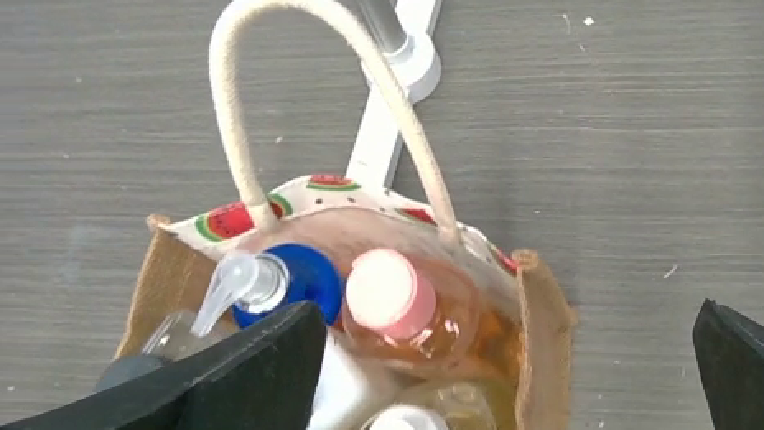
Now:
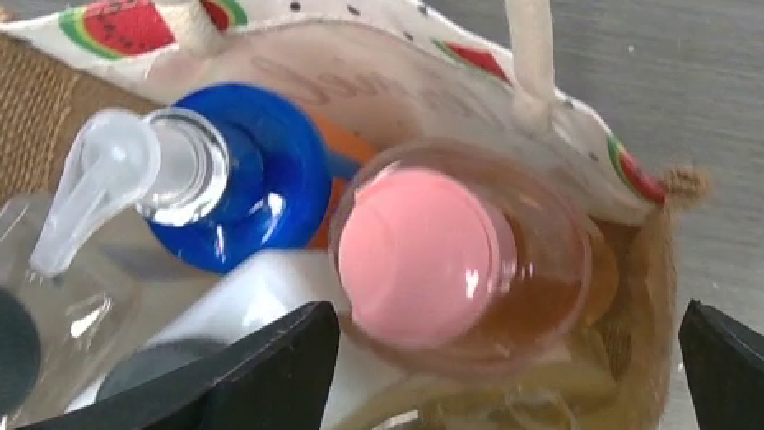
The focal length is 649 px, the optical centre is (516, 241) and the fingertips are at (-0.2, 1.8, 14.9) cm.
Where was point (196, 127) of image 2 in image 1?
[272, 261]
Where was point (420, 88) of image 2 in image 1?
[392, 241]
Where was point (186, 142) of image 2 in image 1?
[268, 268]
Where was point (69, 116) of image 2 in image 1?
[191, 276]
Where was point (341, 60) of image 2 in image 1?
[345, 231]
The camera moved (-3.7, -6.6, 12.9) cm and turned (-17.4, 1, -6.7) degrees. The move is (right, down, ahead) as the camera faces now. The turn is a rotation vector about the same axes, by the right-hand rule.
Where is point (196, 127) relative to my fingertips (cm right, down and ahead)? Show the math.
Same point in image 1: (272, 261)
Lens distortion: small
Without the rotation = (272, 261) rotated by (17.4, -1, 6.7) degrees = (259, 28)
Disparity in y = 28 - 127 = -99 px
Pixels from centre = 28 - 241 = -213 px
Depth = (focal length · move down - pixels from centre · move ahead) / disparity = (649 · (-6.6) - (-213) · 12.9) / (-99) = (-4283.4 - (-2747.7)) / (-99) = -1535.7 / (-99) = 15.5 cm
Right of the camera = (x - centre x) · depth / focal length = (196 - 516) · 15.5 / 649 = -7.6 cm
Down from the camera = (y - centre y) · depth / focal length = (127 - 241) · 15.5 / 649 = -2.7 cm
From the fingertips = (right, down, depth) - fingertips = (-7.6, -2.7, 15.5) - (-0.2, 1.8, 14.9) = (-7.4, -4.5, 0.6) cm
Between the fingers? no
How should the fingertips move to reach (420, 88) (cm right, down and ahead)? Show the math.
Same point in image 1: (392, 241)
Lens distortion: small
Without the rotation = (392, 241) rotated by (17.4, -1, 6.7) degrees = (386, 21)
Disparity in y = 21 - 88 = -67 px
Pixels from centre = 21 - 241 = -220 px
Depth = (focal length · move down - pixels from centre · move ahead) / disparity = (649 · (-6.6) - (-220) · 12.9) / (-67) = (-4283.4 - (-2838)) / (-67) = -1445.4 / (-67) = 21.6 cm
Right of the camera = (x - centre x) · depth / focal length = (420 - 516) · 21.6 / 649 = -3.2 cm
Down from the camera = (y - centre y) · depth / focal length = (88 - 241) · 21.6 / 649 = -5.1 cm
From the fingertips = (right, down, depth) - fingertips = (-3.2, -5.1, 21.6) - (-0.2, 1.8, 14.9) = (-3.0, -6.9, 6.7) cm
Between the fingers? no
